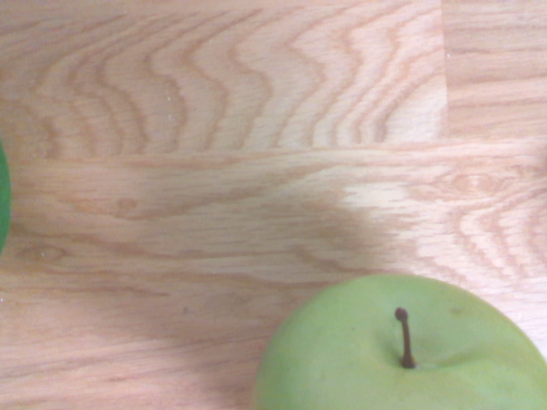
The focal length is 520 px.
Question: Work out how far the point at (417, 78) is from the point at (68, 204).
(1) 0.130 m
(2) 0.254 m
Answer: 1

Question: The point at (132, 288) from the point at (463, 240), distance?
(1) 0.117 m
(2) 0.059 m
Answer: 1

Question: If you measured straight from the point at (253, 127) to the point at (115, 28) with a ruler, what would you get?
(1) 0.059 m
(2) 0.032 m
Answer: 1

Question: Where along the depth axis is the point at (115, 28), counting from the camera?
(1) 0.314 m
(2) 0.183 m
(3) 0.107 m
(4) 0.539 m
Answer: 2

Question: Tell me the distance between the camera and the point at (463, 240).
(1) 0.101 m
(2) 0.183 m
(3) 0.333 m
(4) 0.605 m
Answer: 2

Question: How much distance separates the camera from the point at (149, 170)?
(1) 0.182 m
(2) 0.261 m
Answer: 1

